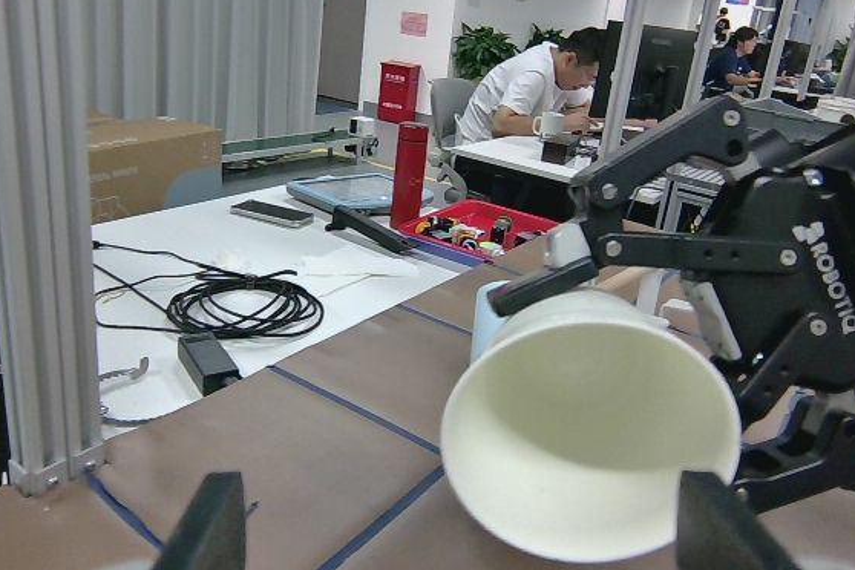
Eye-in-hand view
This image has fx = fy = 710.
Where is the cup at (x=578, y=419) left-right relative to the gripper fingers, and how far?
Options: right 5.6 cm | left 5.6 cm
Answer: right 5.6 cm
how far is the cup at (x=578, y=419) in front of gripper along the direction its pointing
Options: 22.0 cm | 12.9 cm | 7.6 cm | 4.4 cm
Answer: 12.9 cm
